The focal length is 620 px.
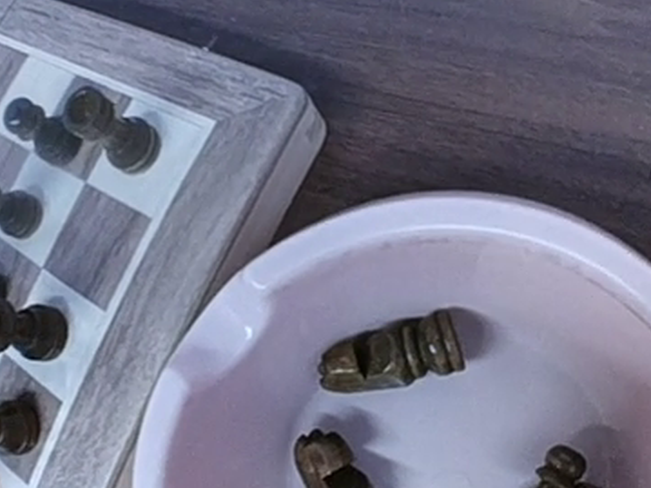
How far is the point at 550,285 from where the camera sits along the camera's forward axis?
12.8 centimetres

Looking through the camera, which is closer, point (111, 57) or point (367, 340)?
point (367, 340)

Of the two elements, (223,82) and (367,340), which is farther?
(223,82)

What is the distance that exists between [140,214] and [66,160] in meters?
0.037

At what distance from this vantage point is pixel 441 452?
0.159 metres

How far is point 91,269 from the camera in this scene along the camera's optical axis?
177 mm

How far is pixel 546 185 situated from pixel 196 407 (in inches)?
4.54

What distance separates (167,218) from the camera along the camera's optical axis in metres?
0.173

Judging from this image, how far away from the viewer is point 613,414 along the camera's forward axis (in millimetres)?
143

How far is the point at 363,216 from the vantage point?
0.433 ft

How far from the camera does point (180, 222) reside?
172 millimetres

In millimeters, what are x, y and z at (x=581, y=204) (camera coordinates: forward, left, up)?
(169, -74, 12)

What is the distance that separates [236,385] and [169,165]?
0.072m

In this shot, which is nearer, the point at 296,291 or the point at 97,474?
the point at 296,291

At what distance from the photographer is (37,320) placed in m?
0.163

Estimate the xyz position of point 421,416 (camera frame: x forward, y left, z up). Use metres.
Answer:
(0.162, -0.026, -0.047)

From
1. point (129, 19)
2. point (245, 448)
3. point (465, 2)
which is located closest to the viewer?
point (245, 448)

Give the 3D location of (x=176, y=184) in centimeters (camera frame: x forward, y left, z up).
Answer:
(17.6, 4.3, 1.7)

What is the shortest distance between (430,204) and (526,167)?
2.43 inches

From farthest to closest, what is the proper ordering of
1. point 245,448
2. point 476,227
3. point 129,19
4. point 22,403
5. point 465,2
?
point 129,19, point 465,2, point 22,403, point 245,448, point 476,227

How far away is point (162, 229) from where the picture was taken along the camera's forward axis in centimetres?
17.3

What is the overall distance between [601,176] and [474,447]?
87 millimetres
